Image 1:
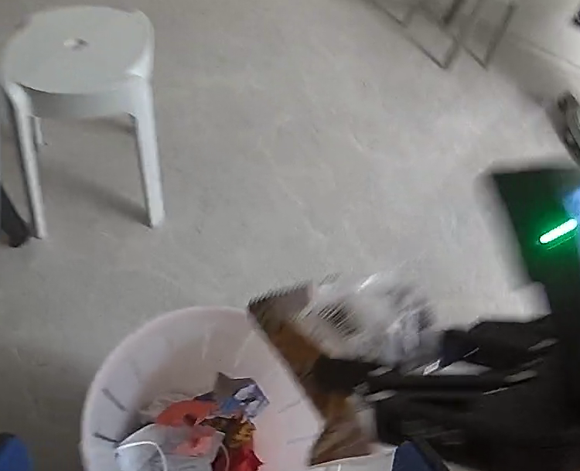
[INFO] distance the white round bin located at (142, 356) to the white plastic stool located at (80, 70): 0.53 m.
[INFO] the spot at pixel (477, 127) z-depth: 1.64 m.
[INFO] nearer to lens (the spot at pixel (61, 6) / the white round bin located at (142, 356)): The white round bin located at (142, 356).
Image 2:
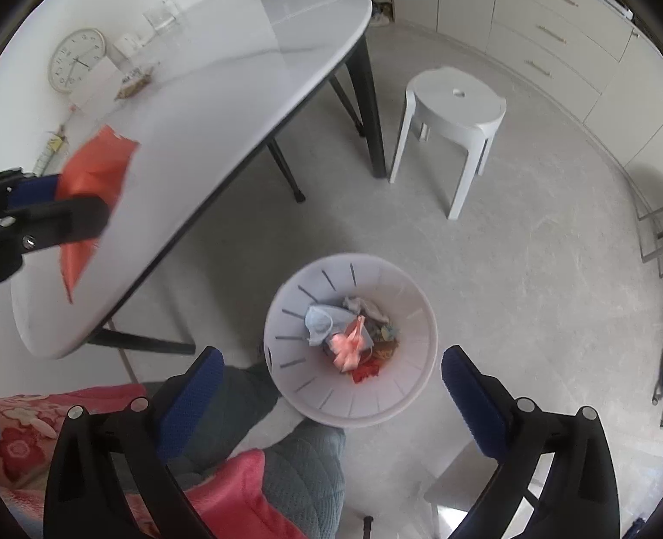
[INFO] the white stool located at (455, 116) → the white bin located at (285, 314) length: 0.62 m.
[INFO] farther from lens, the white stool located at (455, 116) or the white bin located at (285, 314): The white stool.
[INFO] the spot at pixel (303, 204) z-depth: 1.04 m.
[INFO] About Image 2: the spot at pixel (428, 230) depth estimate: 0.93 m.
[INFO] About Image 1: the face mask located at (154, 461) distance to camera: 0.50 m.
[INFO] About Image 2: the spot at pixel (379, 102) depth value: 1.14 m.
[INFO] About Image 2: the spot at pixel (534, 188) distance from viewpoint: 0.89 m.
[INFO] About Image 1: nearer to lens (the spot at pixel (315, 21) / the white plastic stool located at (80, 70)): The white plastic stool located at (80, 70).
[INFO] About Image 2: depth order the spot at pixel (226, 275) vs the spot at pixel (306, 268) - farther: The spot at pixel (226, 275).
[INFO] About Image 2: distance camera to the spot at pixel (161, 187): 0.21 m.
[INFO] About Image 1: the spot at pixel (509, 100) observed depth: 1.82 m.
